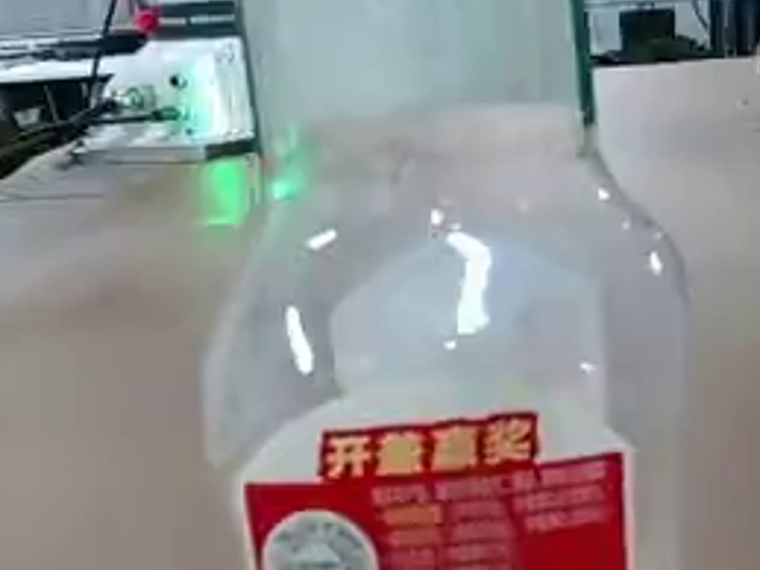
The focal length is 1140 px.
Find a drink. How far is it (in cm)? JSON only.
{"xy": [441, 374], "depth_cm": 11.9}
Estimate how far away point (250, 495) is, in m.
0.122
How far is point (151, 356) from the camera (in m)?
0.535
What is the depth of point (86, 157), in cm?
116.3
